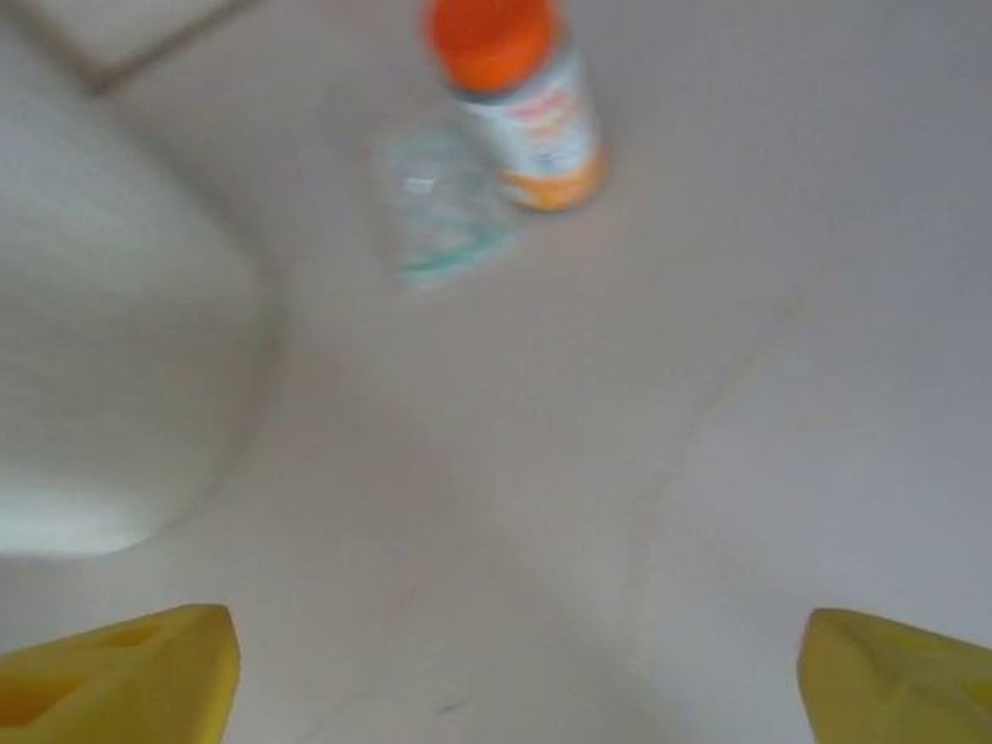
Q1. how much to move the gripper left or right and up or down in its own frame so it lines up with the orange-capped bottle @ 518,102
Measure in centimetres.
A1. Left: 0.1 centimetres, up: 6.2 centimetres

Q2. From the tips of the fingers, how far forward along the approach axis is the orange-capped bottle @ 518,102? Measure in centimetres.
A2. 22.3 centimetres

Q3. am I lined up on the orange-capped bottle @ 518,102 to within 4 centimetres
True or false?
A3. False

